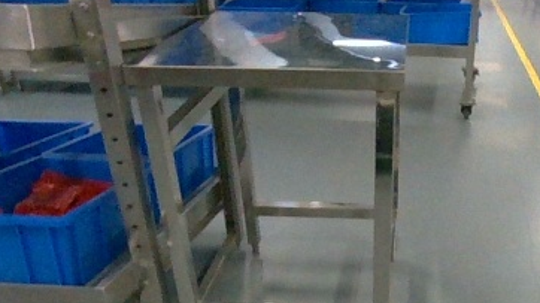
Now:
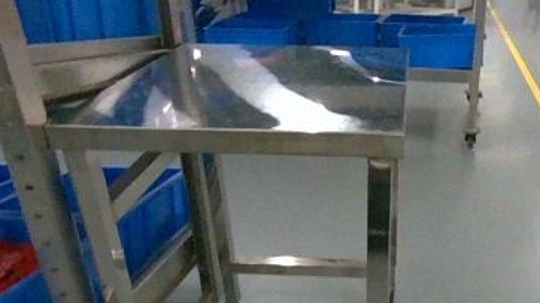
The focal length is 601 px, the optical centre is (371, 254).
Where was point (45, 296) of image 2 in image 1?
[115, 208]
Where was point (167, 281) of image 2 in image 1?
[196, 222]
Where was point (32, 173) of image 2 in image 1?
[112, 103]
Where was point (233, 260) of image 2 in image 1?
[255, 204]
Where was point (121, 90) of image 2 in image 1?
[174, 43]
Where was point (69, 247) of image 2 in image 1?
[136, 166]
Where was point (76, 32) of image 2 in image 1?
out of view
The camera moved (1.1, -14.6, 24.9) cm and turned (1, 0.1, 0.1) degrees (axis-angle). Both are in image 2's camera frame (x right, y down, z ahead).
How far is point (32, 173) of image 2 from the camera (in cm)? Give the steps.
In image 1: (112, 103)
Lens distortion: small
Corrected for the turn = (112, 103) rotated by (-1, -0.1, -0.1) degrees = (112, 114)
Shift in x = 112 - 32 = 80 px
Pixels from centre = 112 - 371 = -259 px
Depth = (focal length × move right - pixels from centre × move ahead) / shift = (601 × 1.1 - (-259) × 24.9) / 80 = (661.1 - (-6449.1)) / 80 = 7110.2 / 80 = 88.9 cm
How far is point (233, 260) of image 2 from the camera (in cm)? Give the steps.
In image 1: (255, 204)
Lens distortion: small
Corrected for the turn = (255, 204) rotated by (-1, -0.1, -0.1) degrees = (254, 215)
Shift in y = 215 - 260 = -45 px
Pixels from centre = 215 - 254 = -39 px
Depth = (focal length × move down - pixels from centre × move ahead) / shift = (601 × (-14.6) - (-39) × 24.9) / (-45) = (-8774.6 - (-971.1)) / (-45) = -7803.5 / (-45) = 173.4 cm
